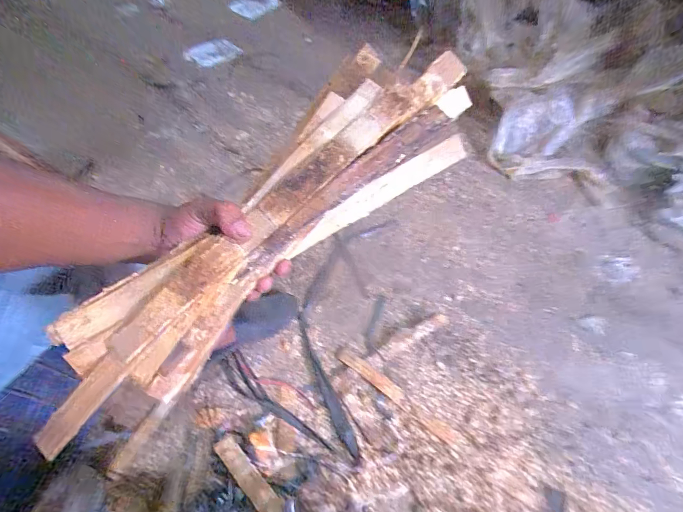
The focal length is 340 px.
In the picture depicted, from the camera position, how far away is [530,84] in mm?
1038

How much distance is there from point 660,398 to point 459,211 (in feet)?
1.922

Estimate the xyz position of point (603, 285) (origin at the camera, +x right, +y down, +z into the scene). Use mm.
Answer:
(630, 71, 825)

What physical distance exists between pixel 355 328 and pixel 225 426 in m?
0.341

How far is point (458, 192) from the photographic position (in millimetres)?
1014

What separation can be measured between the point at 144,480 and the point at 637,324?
106.5cm

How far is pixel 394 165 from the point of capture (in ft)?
1.209

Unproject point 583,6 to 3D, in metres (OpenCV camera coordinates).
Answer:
(0.715, -0.737, 1.012)

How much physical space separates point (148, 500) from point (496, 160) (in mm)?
1186

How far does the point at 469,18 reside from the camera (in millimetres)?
1204

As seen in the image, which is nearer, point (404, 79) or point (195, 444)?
point (404, 79)

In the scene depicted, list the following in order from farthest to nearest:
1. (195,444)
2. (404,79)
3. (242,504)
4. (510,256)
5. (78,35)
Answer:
1. (510,256)
2. (195,444)
3. (242,504)
4. (404,79)
5. (78,35)

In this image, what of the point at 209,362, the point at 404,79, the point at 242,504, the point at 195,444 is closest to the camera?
the point at 404,79

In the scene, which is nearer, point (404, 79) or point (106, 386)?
point (106, 386)

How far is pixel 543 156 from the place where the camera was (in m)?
1.012

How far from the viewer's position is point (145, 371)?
0.304 metres

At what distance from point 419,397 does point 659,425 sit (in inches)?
17.38

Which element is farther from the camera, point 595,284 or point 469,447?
point 595,284

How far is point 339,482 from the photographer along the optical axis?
2.074 ft

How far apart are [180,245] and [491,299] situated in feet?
2.354

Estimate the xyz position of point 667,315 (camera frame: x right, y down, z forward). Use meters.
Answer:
(0.729, 0.133, 0.766)

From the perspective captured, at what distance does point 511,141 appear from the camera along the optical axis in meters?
1.042

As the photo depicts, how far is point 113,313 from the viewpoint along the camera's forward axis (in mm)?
312
